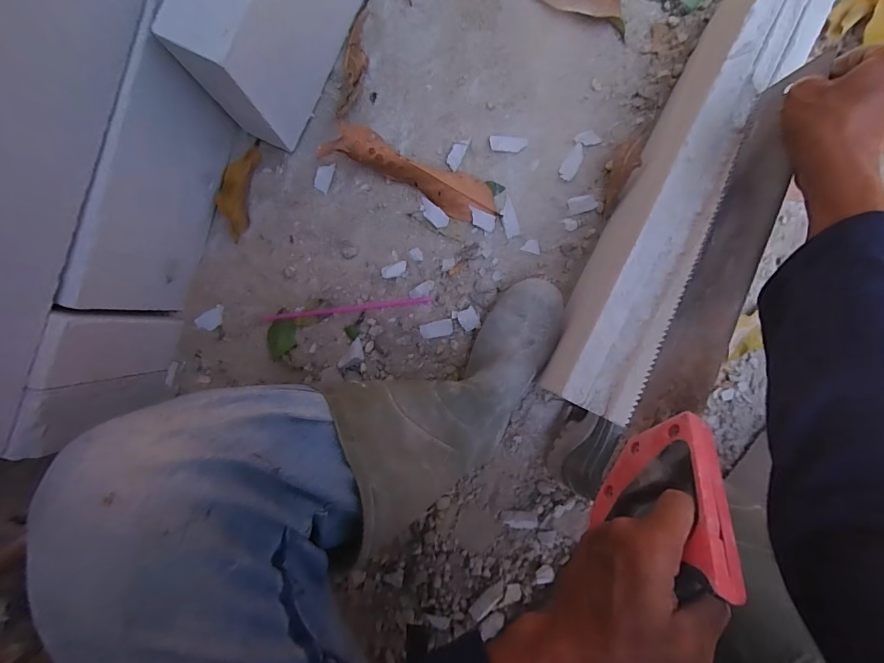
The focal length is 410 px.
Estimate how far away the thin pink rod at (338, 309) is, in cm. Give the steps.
Edge pixels: (265, 319), (433, 298)
Actual size ≈ 24.8 cm
Apparent size = √((433 - 265)² + (319 - 298)²) = 169 px
Depth = focal length · actual size / apparent size = 410 · 24.8 / 169 = 60.2 cm
